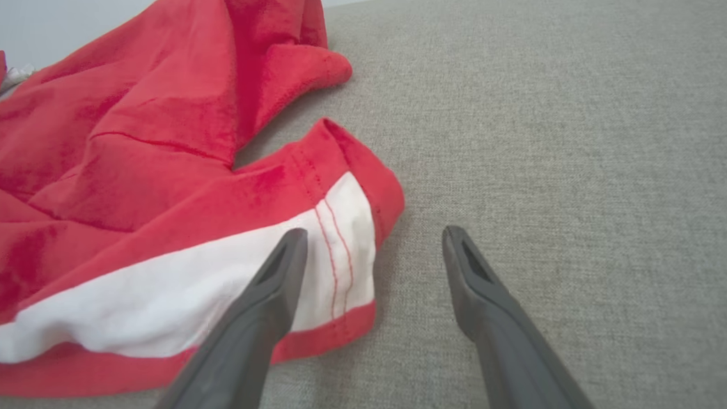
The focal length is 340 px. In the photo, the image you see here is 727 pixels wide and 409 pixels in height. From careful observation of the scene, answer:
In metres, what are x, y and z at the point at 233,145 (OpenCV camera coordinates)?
(-0.067, -0.030, 0.184)

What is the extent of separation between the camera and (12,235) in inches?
6.78

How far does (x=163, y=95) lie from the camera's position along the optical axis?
0.578ft

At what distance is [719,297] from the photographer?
9.7 cm

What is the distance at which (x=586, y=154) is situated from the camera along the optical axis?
0.479 feet

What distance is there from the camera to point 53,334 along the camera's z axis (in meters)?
0.12

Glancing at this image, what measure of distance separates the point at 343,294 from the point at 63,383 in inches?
4.97

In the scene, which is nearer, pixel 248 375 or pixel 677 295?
pixel 248 375

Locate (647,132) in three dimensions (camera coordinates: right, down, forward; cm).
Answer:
(12.8, -3.3, 14.6)

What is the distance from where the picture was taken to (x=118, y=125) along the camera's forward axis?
0.554 feet

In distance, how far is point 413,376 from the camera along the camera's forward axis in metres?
0.11

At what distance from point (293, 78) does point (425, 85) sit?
0.254ft

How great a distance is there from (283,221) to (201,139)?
0.09 meters

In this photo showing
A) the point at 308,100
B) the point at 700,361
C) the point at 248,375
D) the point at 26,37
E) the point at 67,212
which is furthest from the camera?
the point at 26,37

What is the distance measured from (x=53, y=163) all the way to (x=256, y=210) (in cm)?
18.5

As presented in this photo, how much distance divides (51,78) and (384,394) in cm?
33.2

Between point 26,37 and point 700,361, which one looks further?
point 26,37

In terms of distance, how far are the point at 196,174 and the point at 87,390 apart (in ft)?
0.32

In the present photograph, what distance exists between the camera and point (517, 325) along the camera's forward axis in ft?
0.24

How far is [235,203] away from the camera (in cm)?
12.7

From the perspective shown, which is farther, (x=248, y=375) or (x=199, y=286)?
(x=199, y=286)

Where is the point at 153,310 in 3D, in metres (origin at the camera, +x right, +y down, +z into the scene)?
(-0.071, 0.036, 0.117)

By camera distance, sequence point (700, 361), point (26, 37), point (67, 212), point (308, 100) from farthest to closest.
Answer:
point (26, 37) > point (308, 100) > point (67, 212) > point (700, 361)
